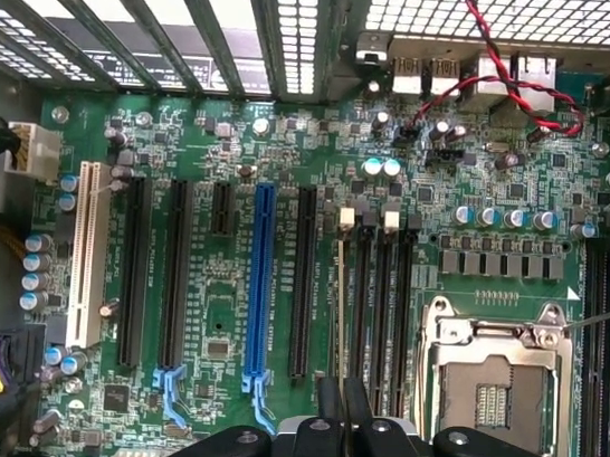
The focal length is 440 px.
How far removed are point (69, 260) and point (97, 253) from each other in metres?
0.02

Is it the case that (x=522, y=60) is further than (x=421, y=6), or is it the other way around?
(x=522, y=60)

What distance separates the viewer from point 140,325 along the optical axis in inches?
8.40

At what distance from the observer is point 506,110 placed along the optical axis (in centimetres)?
20.2

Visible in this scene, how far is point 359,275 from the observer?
0.703 feet

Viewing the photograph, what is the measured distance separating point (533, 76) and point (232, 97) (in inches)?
5.48

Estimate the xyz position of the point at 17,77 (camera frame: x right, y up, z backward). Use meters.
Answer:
(-0.136, 0.071, -0.206)

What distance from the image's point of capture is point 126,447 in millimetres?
213

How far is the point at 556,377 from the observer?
0.21m

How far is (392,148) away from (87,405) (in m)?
0.20

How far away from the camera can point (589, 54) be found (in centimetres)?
18.9

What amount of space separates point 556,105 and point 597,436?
16.4 cm

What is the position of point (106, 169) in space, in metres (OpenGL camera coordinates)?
(-0.094, 0.028, -0.208)

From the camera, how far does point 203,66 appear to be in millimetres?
189

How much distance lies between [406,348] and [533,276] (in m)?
0.07

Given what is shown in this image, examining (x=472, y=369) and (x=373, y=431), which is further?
(x=472, y=369)

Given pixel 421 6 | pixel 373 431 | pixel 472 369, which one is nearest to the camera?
pixel 373 431

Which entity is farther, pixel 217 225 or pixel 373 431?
pixel 217 225

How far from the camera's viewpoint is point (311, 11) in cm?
13.3

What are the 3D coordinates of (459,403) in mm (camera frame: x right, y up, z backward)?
(75, -85, -212)

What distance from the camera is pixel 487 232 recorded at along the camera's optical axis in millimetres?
218

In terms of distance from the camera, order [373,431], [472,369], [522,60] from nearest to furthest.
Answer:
[373,431], [522,60], [472,369]

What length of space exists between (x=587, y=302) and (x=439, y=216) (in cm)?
8.4
